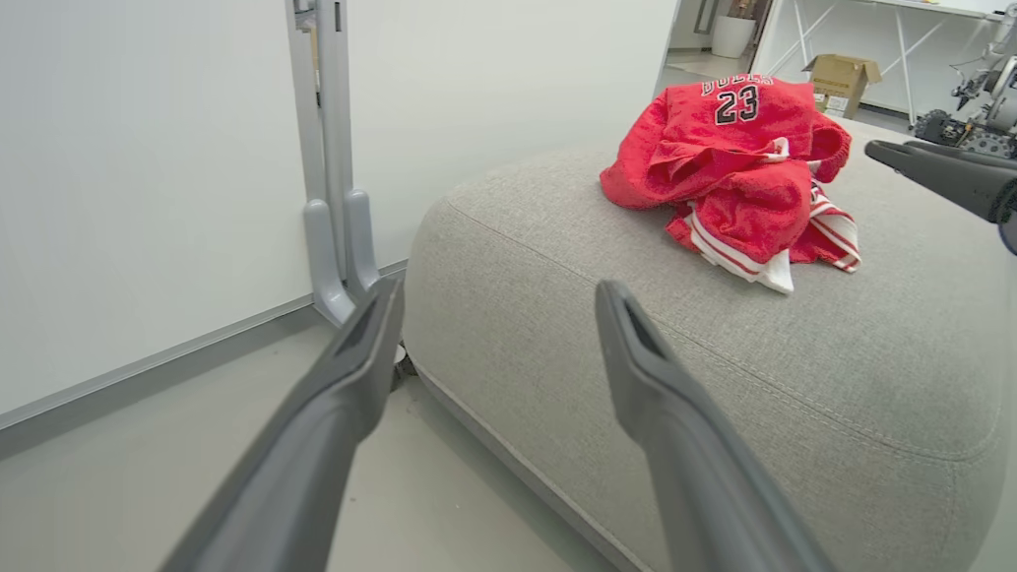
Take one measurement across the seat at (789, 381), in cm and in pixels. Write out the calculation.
Actual size ≈ 51.9 cm
Edges: (427, 381), (1005, 381)
Size in the image = 1005 - 427 = 578 px
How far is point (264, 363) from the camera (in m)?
0.735
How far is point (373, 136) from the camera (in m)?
0.734
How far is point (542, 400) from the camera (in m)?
0.450
